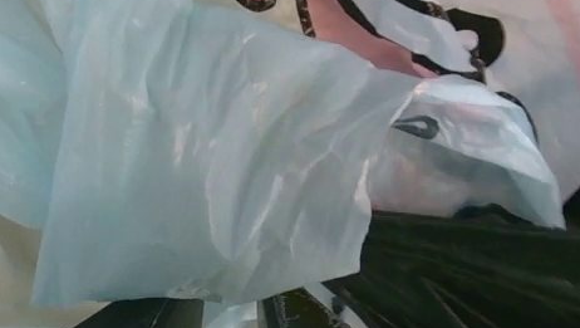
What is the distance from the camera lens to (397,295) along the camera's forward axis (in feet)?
0.42

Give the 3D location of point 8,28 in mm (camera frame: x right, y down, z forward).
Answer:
(-67, -32, 124)

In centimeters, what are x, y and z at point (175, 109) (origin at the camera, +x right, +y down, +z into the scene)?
(-2.6, -1.2, 12.0)

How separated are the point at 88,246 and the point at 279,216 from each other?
0.04 metres

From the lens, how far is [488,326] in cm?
12.3

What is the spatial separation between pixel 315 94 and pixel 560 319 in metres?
0.07

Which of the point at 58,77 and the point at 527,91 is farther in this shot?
the point at 527,91

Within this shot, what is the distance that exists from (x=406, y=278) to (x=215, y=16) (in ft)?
0.25

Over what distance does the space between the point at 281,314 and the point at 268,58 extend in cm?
5.9

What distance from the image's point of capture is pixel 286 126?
0.13 metres

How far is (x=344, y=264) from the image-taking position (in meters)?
0.13

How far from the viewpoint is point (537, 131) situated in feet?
0.52

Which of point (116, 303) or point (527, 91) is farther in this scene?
point (527, 91)

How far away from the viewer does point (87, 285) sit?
4.60 inches

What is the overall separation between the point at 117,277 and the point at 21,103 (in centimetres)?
4.6

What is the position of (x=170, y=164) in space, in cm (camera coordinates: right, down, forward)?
(-2.7, 0.0, 11.9)

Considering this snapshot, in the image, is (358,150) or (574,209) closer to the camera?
(358,150)

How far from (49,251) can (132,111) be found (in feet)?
0.12

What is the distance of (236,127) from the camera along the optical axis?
0.12m

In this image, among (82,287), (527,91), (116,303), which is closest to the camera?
(116,303)

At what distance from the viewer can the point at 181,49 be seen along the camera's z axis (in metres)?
0.12

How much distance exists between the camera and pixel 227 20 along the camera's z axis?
124 mm

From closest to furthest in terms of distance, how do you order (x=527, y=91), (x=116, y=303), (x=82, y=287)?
(x=116, y=303) → (x=82, y=287) → (x=527, y=91)
